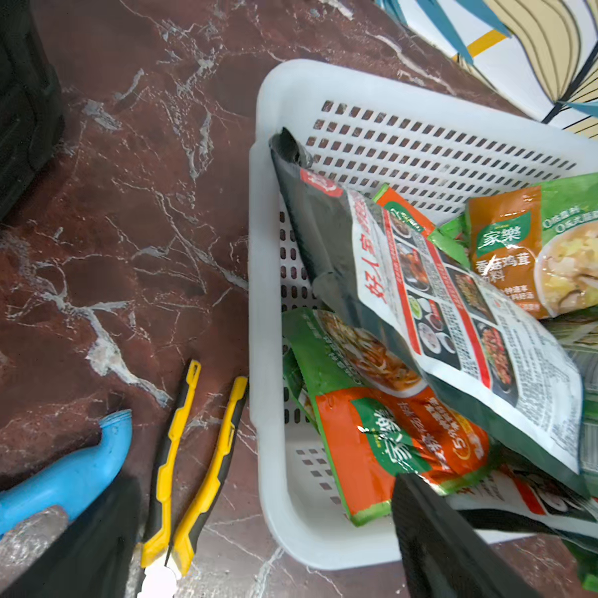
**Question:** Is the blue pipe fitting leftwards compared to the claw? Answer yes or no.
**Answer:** yes

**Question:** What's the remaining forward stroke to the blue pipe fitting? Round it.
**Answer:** 7 centimeters

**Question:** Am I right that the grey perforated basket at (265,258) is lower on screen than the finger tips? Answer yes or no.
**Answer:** no

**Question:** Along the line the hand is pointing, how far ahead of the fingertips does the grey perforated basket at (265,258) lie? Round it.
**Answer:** 10 centimeters

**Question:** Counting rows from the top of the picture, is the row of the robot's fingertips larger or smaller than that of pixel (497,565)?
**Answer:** smaller

